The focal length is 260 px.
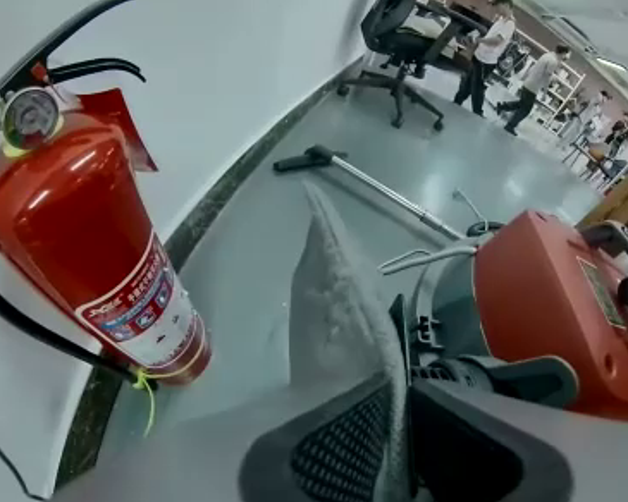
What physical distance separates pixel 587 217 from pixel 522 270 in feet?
3.251

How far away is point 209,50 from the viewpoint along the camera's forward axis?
38.2 centimetres

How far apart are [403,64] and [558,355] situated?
1645 millimetres

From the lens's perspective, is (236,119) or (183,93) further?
(236,119)

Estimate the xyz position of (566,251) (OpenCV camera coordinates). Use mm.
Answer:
(173, 0, 124)

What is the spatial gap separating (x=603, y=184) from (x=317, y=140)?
4565 mm

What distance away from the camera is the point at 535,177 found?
1.408 m

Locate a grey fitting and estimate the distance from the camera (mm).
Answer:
(439, 336), 190 mm

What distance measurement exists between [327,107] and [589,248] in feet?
4.243

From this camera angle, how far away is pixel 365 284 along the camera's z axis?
0.127 metres

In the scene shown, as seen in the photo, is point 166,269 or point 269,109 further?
point 269,109

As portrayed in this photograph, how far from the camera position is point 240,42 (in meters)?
0.443

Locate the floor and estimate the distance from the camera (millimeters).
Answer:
(243, 258), 596 millimeters

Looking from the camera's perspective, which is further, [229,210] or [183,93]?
[229,210]

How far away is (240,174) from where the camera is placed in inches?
27.49

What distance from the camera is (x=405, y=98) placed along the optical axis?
156.9 cm

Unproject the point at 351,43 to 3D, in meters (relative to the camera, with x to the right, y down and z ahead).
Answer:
(0.145, -1.226, 1.302)

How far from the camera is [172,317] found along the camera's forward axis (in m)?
0.305

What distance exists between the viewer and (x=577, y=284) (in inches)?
4.09

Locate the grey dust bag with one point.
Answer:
(338, 318)
